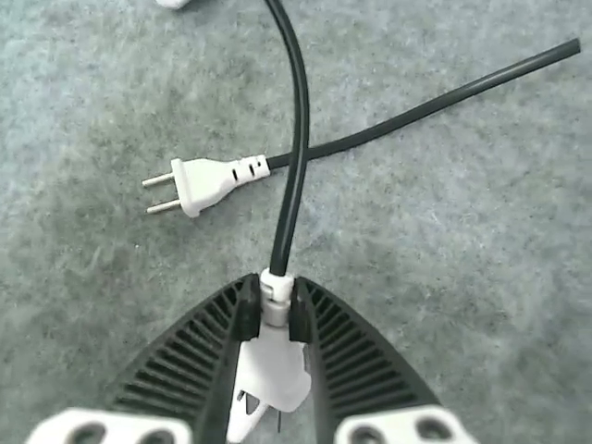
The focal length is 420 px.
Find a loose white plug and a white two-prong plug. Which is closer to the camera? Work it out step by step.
Loose white plug: at (208, 180), depth: about 18.7 cm
White two-prong plug: at (268, 361), depth: about 13.5 cm
Depths: 13.5 < 18.7
Closer to the camera: white two-prong plug
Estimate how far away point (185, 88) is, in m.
0.23
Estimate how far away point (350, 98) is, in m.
0.21
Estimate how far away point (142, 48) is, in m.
0.23
